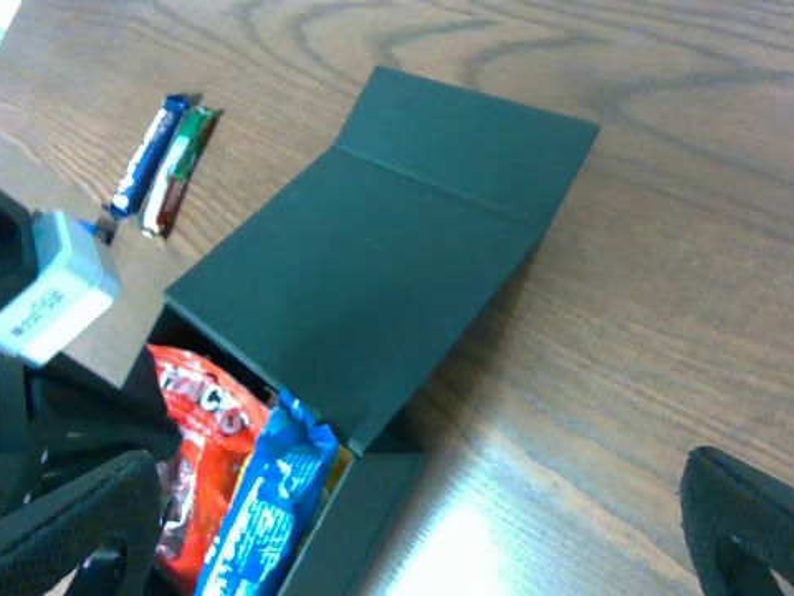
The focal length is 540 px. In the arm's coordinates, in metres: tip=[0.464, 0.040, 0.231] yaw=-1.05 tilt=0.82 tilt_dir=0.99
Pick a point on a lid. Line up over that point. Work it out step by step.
Lid: pixel (343, 288)
Spot straight below the gripper: (601, 464)
Gap right in the picture ≈ -0.146 m
Gap up in the picture ≈ 0.109 m
Picture right, in the arm's axes = (cos(yaw), sin(yaw)) = (cos(-1.05), sin(-1.05)) = (0.498, -0.867)
Picture up, in the arm's axes = (-sin(yaw), cos(yaw)) = (0.867, 0.498)
Move = gap right * picture right + gap up * picture up = -0.146 * (0.498, -0.867) + 0.109 * (0.867, 0.498) = (0.022, 0.181) m
Target = tip + move = (0.464, 0.040) + (0.022, 0.181) = (0.486, 0.221) m
Length of the move = sqrt(0.022^2 + 0.181^2) = 0.182 m
Already lined up (within 0.02 m)? 0.182 >= 0.02, so no
